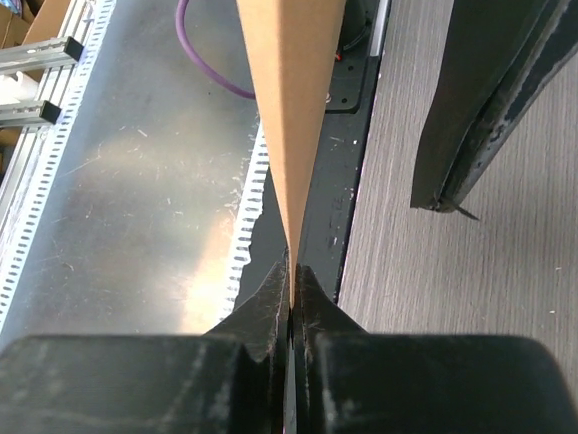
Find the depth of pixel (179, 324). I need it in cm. 42.5 centimetres
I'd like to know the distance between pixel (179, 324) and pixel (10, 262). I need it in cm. 32.7 centimetres
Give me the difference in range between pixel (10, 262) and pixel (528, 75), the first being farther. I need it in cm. 49.7 centimetres
